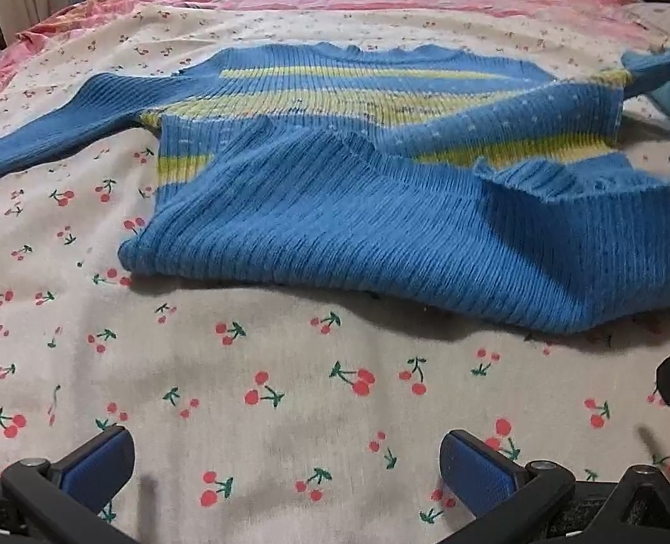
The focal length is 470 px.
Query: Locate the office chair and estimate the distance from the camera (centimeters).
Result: I'd need a view that shows the office chair, and this one doesn't.
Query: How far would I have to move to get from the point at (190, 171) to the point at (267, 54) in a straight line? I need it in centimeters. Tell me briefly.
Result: The distance is about 20.9 cm.
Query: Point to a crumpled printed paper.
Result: I don't see a crumpled printed paper.
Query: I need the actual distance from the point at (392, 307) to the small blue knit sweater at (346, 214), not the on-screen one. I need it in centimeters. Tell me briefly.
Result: It comes to 5.0 cm.
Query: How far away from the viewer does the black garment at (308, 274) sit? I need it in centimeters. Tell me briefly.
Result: I can't answer that: there isn't a black garment in the photo.
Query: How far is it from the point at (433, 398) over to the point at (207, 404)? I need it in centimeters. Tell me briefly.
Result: roughly 9.1 cm
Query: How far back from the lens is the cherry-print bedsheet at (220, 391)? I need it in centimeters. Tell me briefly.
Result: Close to 18.0 cm.
